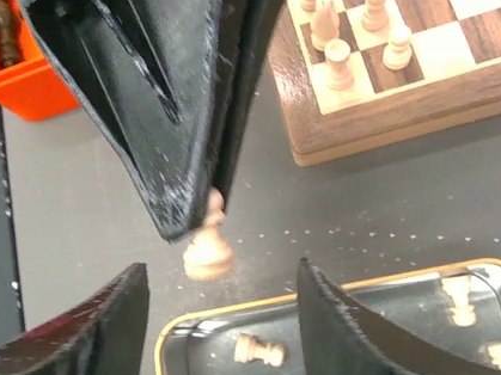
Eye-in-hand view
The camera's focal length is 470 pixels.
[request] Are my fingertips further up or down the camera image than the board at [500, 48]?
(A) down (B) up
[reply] (A)
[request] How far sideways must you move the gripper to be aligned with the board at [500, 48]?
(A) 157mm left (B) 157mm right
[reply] (B)
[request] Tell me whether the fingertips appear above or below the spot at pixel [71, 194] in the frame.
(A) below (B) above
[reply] (A)
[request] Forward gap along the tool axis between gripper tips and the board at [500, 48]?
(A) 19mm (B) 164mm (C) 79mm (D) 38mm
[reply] (B)
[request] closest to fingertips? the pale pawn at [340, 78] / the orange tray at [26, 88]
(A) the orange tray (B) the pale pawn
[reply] (B)
